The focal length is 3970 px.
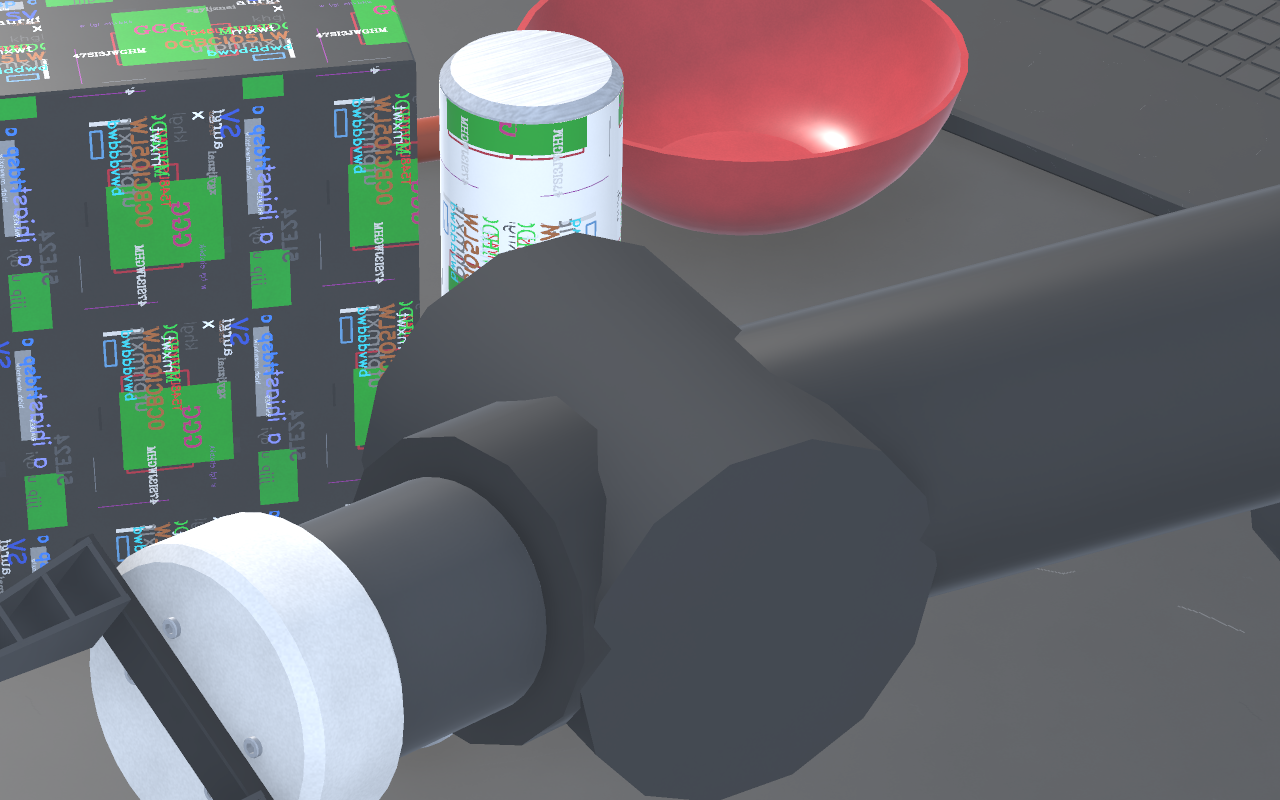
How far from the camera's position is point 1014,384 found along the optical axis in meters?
1.005

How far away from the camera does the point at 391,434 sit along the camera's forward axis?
1.036m

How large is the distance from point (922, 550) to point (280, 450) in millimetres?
355

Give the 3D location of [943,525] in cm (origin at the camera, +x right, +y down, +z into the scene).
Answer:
(7.7, 3.2, 100.7)

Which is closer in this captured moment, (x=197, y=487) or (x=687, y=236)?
(x=197, y=487)

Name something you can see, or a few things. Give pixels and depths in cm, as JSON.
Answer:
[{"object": "bowl", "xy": [768, 102], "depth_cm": 163.5}]

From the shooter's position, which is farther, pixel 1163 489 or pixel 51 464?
pixel 51 464

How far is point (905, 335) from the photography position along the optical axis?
3.318 feet

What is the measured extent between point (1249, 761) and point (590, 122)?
32.6cm

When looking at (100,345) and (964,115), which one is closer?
(100,345)

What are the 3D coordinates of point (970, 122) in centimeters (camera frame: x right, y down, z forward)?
(13.5, -11.4, 162.4)

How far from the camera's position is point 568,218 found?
4.655 ft

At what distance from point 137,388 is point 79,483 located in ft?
0.132

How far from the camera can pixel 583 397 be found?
99.3 centimetres

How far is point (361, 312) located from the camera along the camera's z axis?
50.67 inches

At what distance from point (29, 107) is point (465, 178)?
233mm

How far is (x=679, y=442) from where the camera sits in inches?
38.19

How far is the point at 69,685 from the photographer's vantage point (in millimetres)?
1310
